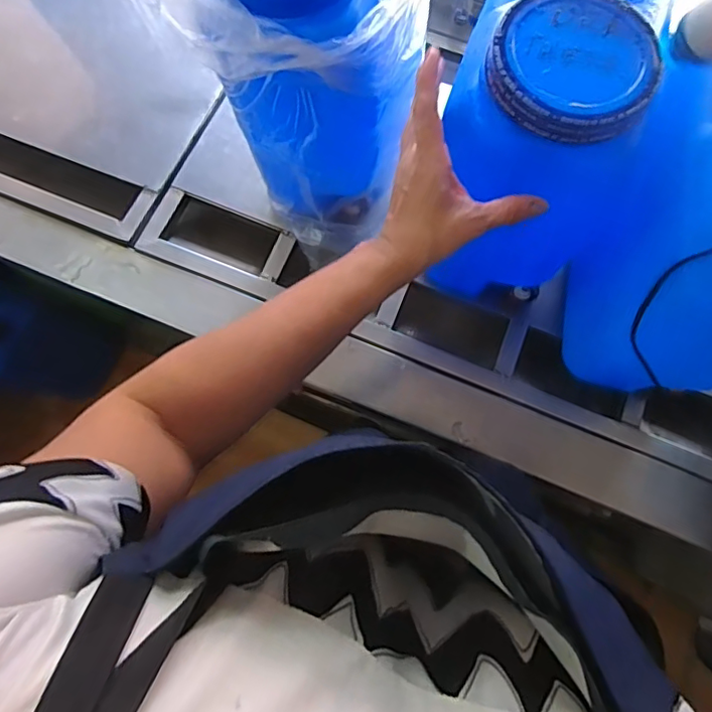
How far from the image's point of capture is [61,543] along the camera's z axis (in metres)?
0.254

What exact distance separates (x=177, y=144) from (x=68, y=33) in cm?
33.7

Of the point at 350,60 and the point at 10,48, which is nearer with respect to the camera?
the point at 350,60

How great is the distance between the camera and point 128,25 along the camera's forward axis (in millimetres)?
927

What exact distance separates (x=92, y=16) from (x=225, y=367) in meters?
0.908

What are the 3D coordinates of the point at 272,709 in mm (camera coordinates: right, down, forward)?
(-24, 106, 199)

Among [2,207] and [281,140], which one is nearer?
[281,140]

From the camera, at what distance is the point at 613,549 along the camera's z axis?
1.333 m

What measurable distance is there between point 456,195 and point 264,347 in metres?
0.174

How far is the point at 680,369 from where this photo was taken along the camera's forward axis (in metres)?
0.540

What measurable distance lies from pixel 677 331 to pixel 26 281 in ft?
3.480

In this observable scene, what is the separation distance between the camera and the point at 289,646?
8.64 inches

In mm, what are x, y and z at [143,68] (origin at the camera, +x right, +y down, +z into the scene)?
(-355, -487, 899)

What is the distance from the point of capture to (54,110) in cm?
89.9

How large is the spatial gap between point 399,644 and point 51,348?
3.502ft

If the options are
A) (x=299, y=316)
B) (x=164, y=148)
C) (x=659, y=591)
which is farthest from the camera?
(x=659, y=591)

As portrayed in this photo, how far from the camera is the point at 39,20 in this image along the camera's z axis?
939 mm

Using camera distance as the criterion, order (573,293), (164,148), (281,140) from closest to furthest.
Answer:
1. (281,140)
2. (573,293)
3. (164,148)

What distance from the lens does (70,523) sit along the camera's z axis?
0.262m

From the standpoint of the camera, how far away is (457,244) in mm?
402

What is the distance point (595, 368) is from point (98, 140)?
82.2cm

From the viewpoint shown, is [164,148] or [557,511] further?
[557,511]

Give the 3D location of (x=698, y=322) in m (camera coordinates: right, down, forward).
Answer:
(0.299, -0.032, 0.466)
